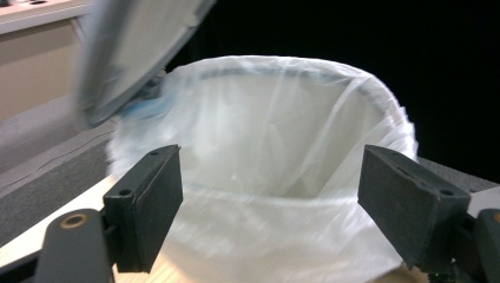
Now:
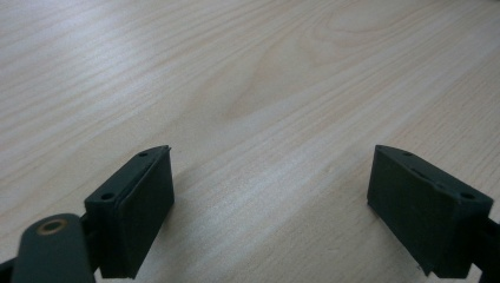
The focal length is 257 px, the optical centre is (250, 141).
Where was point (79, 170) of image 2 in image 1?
out of view
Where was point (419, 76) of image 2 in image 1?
out of view
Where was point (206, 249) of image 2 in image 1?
out of view
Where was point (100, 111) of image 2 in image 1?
out of view
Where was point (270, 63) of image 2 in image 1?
out of view
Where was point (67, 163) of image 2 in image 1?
out of view
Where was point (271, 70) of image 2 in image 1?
out of view
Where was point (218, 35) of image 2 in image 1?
out of view
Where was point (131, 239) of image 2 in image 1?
on the gripper
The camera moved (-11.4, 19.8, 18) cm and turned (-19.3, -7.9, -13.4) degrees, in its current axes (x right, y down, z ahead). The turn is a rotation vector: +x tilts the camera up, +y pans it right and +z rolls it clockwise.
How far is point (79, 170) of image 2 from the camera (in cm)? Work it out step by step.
Same point in image 1: out of view, so can't triangulate
Depth by eye ~ 10.9 cm
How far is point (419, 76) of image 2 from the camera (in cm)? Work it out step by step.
Same point in image 1: out of view, so can't triangulate
Depth by eye ~ 13.8 cm
